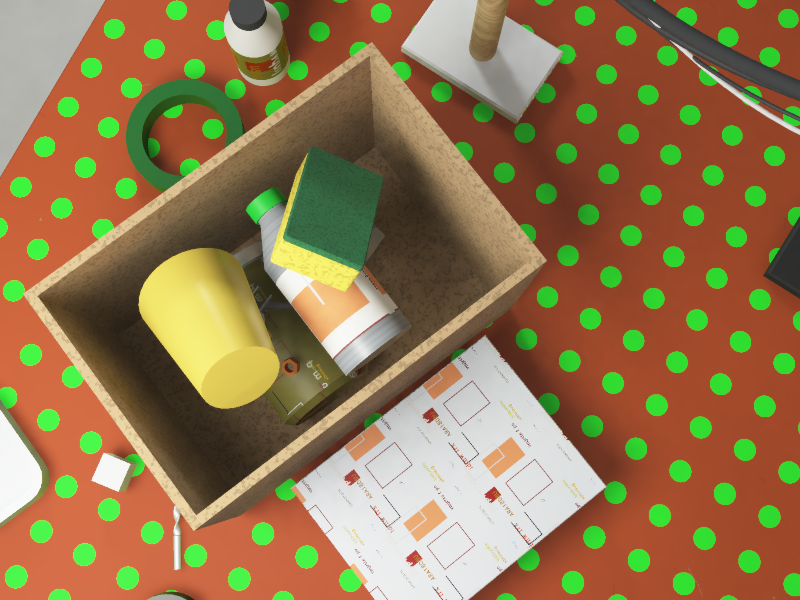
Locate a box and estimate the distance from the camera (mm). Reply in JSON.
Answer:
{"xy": [449, 483], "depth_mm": 856}

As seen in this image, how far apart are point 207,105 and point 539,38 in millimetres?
312

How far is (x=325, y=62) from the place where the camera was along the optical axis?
3.202 feet

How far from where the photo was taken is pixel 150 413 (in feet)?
2.636

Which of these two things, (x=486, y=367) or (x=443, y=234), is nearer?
(x=486, y=367)

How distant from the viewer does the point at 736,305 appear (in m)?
0.943

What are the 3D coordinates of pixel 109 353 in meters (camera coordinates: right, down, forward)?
(-0.228, 0.042, 0.821)

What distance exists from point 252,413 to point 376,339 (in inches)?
8.35

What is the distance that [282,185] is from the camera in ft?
2.865

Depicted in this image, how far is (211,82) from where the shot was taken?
97.2cm

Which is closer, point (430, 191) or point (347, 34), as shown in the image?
point (430, 191)

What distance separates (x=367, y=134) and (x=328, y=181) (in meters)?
0.168

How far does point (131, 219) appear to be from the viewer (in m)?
0.726

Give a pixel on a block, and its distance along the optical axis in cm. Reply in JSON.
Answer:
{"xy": [114, 472], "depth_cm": 89.1}

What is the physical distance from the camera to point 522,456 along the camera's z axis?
86.0cm

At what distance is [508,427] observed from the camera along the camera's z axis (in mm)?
864

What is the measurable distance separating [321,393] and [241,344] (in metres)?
0.144

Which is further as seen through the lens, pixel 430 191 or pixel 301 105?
pixel 430 191

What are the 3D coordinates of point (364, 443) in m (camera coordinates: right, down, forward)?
(-0.029, 0.118, 0.861)
